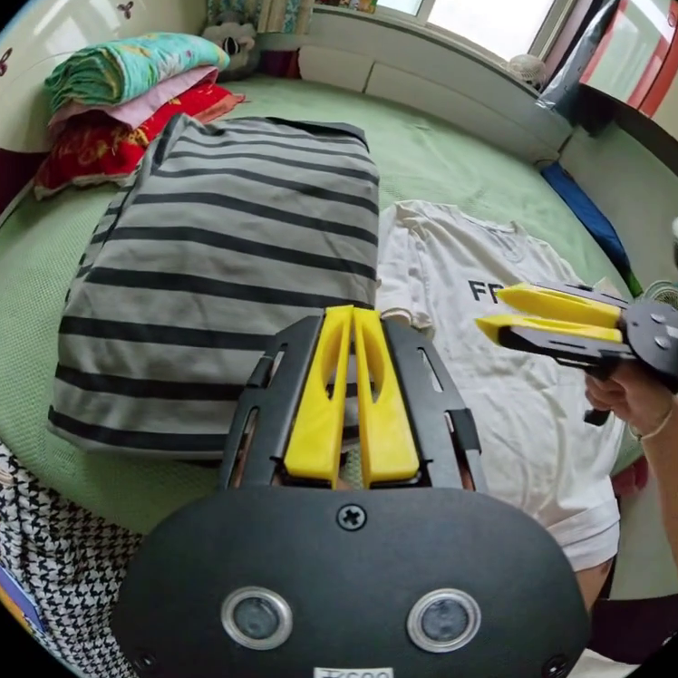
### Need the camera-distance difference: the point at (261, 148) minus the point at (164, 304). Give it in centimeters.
7 centimetres farther.

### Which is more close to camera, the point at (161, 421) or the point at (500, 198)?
Should be the point at (161, 421).

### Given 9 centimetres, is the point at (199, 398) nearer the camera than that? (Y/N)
N.

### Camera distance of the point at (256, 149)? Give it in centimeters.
23 centimetres from the camera.

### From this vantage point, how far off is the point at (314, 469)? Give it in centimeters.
The depth is 6 centimetres.

